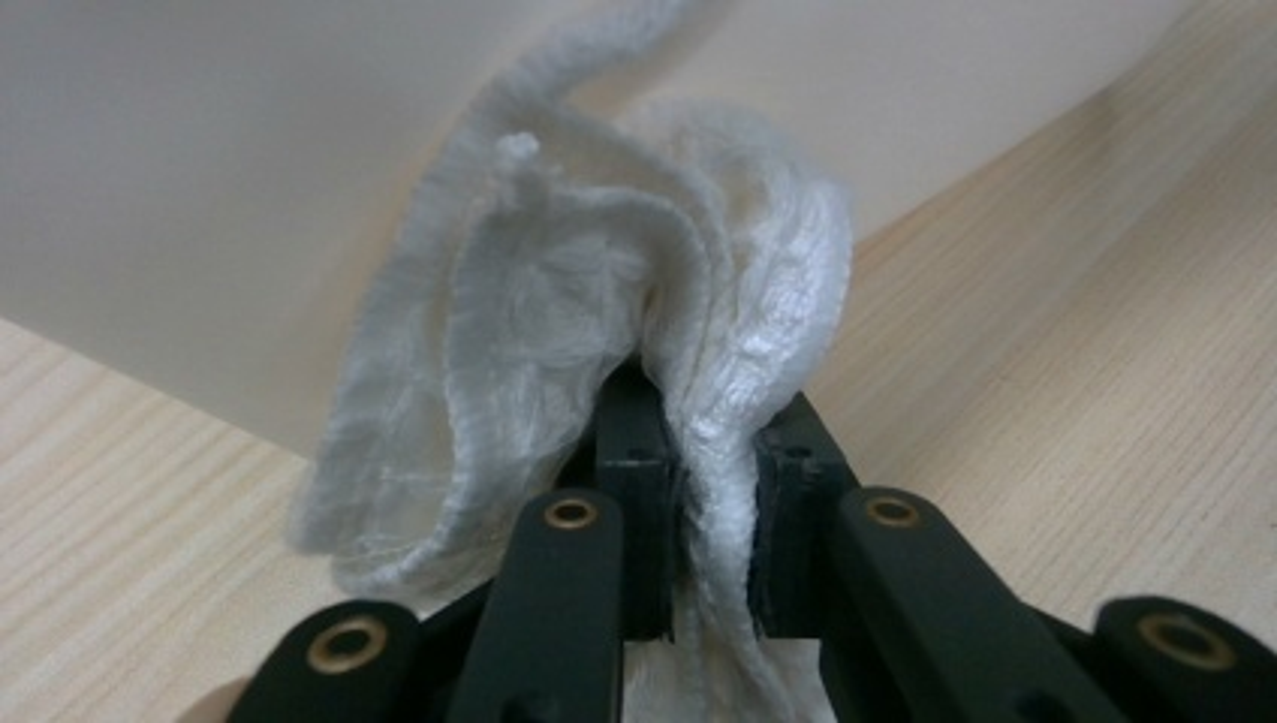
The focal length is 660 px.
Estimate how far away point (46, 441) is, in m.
0.170
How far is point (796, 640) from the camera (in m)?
0.083
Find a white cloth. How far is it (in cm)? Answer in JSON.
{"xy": [646, 233], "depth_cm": 8.6}
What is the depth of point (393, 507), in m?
0.094
